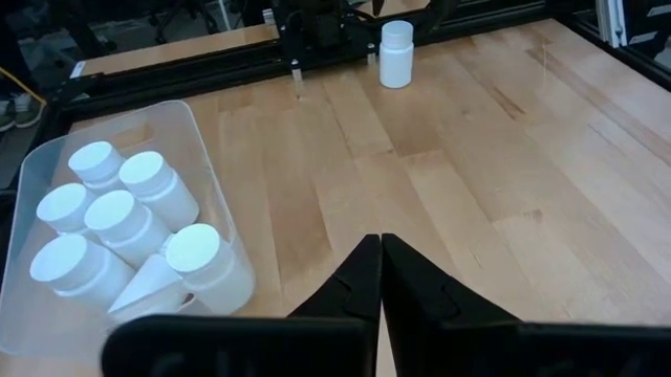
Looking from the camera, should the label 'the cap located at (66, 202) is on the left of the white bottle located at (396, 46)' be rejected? no
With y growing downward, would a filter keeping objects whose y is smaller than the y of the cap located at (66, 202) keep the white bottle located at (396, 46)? yes
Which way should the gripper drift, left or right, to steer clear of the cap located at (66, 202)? right
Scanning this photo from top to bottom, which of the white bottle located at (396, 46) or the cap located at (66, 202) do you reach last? the cap
